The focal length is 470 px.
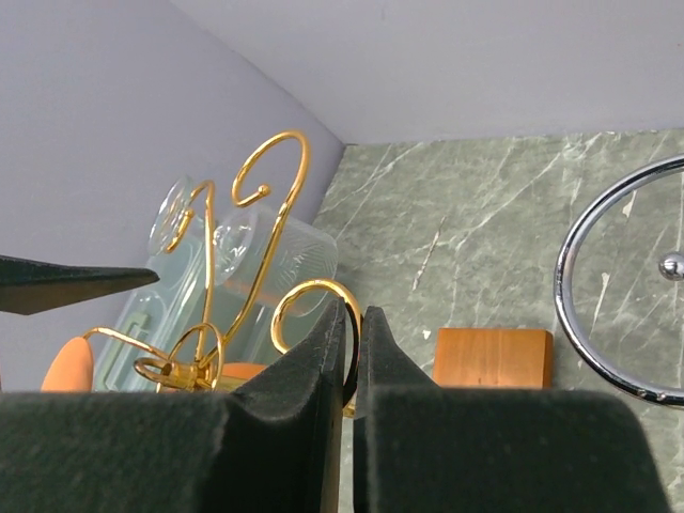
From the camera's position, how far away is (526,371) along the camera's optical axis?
420 mm

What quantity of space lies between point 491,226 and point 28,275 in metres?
0.454

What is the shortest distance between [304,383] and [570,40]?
44.2 cm

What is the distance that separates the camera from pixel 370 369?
0.295ft

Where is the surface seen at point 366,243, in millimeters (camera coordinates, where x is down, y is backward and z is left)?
(-20, -691, -37)

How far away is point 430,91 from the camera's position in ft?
1.888

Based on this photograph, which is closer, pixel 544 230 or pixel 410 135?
pixel 544 230

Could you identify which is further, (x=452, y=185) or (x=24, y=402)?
(x=452, y=185)

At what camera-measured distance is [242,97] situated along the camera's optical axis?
0.744 m

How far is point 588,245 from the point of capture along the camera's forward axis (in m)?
0.445

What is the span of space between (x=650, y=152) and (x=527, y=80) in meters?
0.143

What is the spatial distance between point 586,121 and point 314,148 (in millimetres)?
472

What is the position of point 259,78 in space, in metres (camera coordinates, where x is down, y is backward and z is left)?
(-0.287, -0.756, 0.132)

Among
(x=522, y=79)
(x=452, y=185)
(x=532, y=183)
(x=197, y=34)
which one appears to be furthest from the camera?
(x=197, y=34)

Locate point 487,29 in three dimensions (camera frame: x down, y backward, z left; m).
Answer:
(-0.221, -0.439, -0.142)

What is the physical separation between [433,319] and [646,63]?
0.333 meters

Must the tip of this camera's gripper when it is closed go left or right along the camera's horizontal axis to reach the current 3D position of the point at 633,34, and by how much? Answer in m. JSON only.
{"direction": "right", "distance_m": 0.238}

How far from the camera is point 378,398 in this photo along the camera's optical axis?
35 millimetres

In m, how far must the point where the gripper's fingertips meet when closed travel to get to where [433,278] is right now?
0.435

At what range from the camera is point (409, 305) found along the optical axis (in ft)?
1.911

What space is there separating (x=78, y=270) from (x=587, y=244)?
43.0cm

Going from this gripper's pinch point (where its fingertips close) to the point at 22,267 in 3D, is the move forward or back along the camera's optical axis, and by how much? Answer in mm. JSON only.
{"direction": "forward", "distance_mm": 76}

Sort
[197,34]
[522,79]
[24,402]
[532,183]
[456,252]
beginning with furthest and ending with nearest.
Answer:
[197,34]
[456,252]
[532,183]
[522,79]
[24,402]

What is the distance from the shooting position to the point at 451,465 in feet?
0.098

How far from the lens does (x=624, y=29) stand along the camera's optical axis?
0.366 m

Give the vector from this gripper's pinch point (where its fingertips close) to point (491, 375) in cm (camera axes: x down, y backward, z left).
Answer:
(9.9, -29.6, -14.2)

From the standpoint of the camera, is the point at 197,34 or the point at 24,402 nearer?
the point at 24,402
